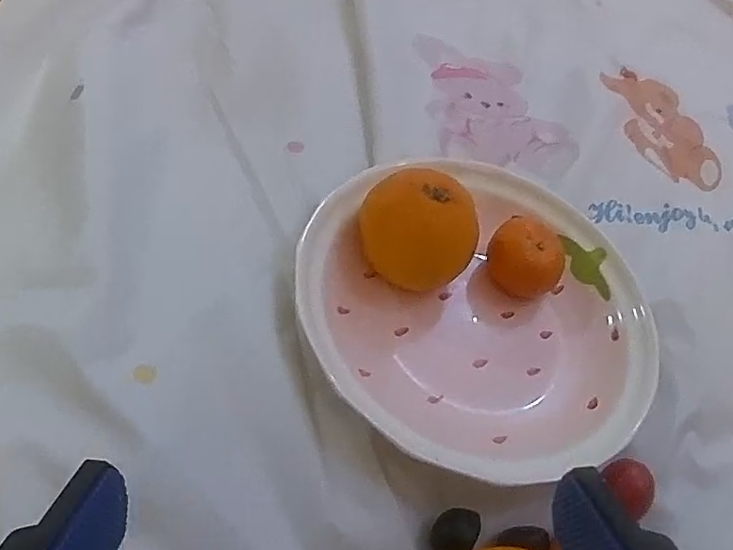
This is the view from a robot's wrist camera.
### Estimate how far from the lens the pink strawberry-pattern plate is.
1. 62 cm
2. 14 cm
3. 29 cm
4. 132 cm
3. 29 cm

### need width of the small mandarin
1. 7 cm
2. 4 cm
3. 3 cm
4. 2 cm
2. 4 cm

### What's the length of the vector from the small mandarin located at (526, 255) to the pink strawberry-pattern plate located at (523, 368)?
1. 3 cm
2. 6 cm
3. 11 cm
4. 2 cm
2. 6 cm

